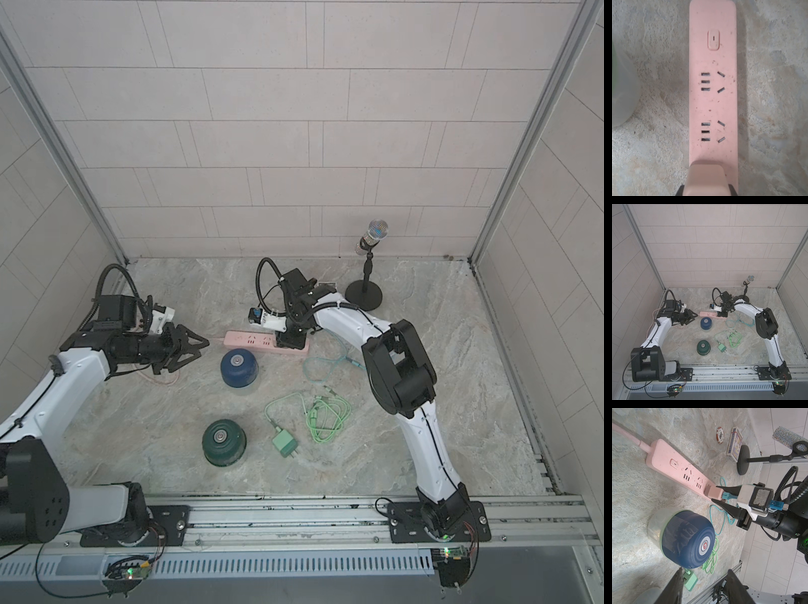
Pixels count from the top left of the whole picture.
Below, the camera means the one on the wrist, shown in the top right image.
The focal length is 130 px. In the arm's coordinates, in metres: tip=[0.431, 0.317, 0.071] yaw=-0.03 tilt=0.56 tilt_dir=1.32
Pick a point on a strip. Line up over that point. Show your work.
Strip: pixel (712, 104)
Going straight down, the gripper lands at: (705, 191)
Error right in the picture ≈ 0.008 m
Error up in the picture ≈ 0.061 m
Picture right, in the arm's axes = (cos(yaw), sin(yaw)) = (cos(-0.03), sin(-0.03)) = (1.000, -0.030)
Picture up, in the arm's axes = (-sin(yaw), cos(yaw)) = (0.030, 1.000)
Move = error right · picture right + error up · picture up = 0.008 · (1.000, -0.030) + 0.061 · (0.030, 1.000) = (0.010, 0.061) m
New position = tip + move = (0.431, 0.317) + (0.010, 0.061) = (0.441, 0.378) m
Distance to move = √(0.010² + 0.061²) = 0.062 m
Lined up already (within 0.02 m)? 0.062 ≥ 0.02, so no
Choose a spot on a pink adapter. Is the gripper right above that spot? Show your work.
Pink adapter: pixel (706, 180)
Going straight down, the gripper lands at: (705, 191)
Error right in the picture ≈ -0.002 m
Error up in the picture ≈ 0.013 m
Picture right, in the arm's axes = (cos(yaw), sin(yaw)) = (cos(-0.03), sin(-0.03)) = (1.000, -0.030)
Picture up, in the arm's axes = (-sin(yaw), cos(yaw)) = (0.030, 1.000)
Move = error right · picture right + error up · picture up = -0.002 · (1.000, -0.030) + 0.013 · (0.030, 1.000) = (-0.002, 0.013) m
New position = tip + move = (0.431, 0.317) + (-0.002, 0.013) = (0.429, 0.330) m
Distance to move = √((-0.002)² + 0.013²) = 0.013 m
Lined up (within 0.02 m)? 0.013 < 0.02, so yes
